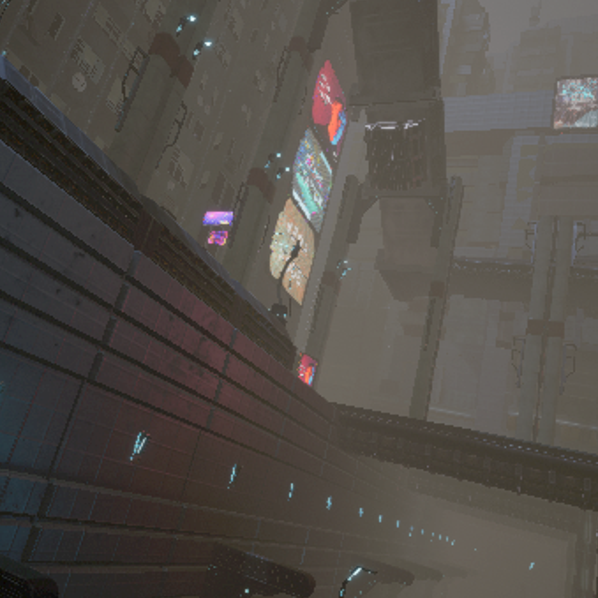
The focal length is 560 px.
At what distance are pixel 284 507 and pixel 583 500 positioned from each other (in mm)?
12880

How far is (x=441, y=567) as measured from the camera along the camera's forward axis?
60.4 meters

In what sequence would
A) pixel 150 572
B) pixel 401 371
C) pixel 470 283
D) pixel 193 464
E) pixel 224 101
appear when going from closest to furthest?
pixel 150 572
pixel 193 464
pixel 224 101
pixel 470 283
pixel 401 371

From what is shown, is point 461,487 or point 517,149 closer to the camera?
point 461,487

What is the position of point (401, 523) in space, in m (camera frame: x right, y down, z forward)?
(8.14, 18.29, 48.14)

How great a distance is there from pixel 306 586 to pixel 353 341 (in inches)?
2081

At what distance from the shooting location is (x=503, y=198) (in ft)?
206

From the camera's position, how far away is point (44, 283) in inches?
465

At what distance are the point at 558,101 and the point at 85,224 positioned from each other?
6477 centimetres

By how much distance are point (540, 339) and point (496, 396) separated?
48.3 ft

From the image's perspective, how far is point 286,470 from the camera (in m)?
25.5

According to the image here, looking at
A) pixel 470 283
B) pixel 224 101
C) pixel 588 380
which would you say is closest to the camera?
pixel 224 101

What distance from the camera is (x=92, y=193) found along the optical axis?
44.4ft

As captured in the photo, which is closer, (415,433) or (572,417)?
(415,433)

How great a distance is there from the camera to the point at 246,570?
1903 centimetres

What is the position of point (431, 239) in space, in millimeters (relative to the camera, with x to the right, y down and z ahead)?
(8926, -4213, 39893)

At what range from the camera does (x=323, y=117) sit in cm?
5067

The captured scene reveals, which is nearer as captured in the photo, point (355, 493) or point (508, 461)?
point (508, 461)

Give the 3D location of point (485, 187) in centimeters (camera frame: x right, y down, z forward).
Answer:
(2036, -1243, 6446)

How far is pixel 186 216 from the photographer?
3444 centimetres

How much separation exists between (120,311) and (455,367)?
4829 cm

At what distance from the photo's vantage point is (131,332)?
1461cm

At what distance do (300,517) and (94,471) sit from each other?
15580 millimetres
